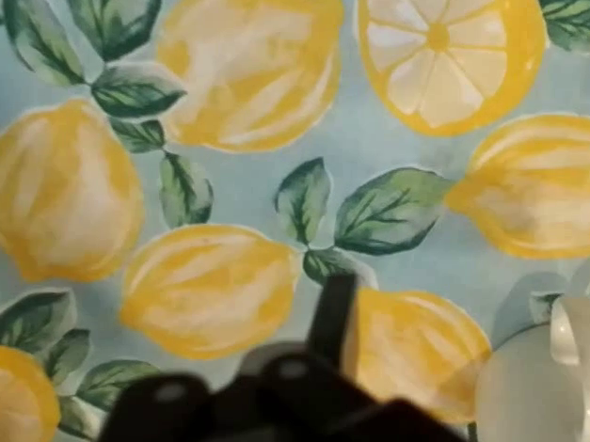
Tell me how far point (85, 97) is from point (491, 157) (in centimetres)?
16.8

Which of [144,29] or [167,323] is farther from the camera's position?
[167,323]

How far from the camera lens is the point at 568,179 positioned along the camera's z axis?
0.912ft

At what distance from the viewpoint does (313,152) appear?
29.2cm

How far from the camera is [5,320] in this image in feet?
1.152

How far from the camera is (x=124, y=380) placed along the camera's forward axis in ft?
1.180

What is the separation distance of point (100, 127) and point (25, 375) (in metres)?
0.139

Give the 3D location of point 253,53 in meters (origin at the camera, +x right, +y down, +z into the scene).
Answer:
(-0.015, -0.066, 0.277)

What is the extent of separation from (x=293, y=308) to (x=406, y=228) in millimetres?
68

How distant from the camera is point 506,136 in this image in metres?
0.275

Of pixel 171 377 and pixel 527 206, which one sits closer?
pixel 171 377

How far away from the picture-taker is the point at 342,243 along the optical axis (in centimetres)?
30.9

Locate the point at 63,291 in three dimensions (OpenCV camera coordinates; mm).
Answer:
(-104, 32, 340)

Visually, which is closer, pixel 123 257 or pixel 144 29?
pixel 144 29

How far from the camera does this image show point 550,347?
29.7cm

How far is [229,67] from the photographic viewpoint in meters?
0.282

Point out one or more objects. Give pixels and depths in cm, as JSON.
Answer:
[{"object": "mug", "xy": [526, 395], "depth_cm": 28.3}]

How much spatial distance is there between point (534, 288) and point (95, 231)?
19.7 centimetres
